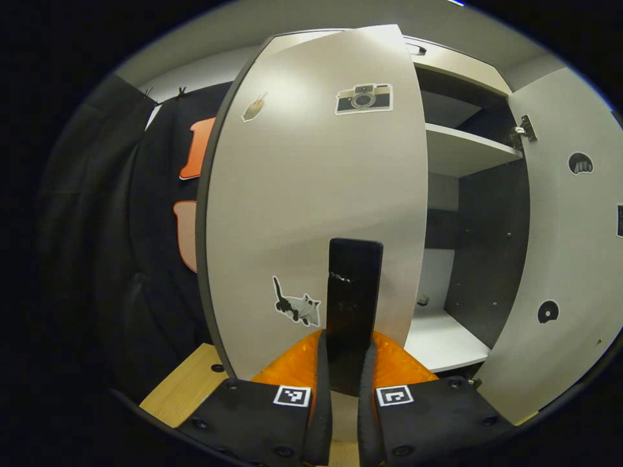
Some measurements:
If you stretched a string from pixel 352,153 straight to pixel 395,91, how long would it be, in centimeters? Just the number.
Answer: 8.2
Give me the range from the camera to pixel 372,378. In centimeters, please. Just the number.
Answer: 6.9
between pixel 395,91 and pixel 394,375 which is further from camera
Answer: pixel 395,91
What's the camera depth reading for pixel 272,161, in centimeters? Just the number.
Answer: 15.6
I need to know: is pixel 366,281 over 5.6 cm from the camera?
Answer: Yes.
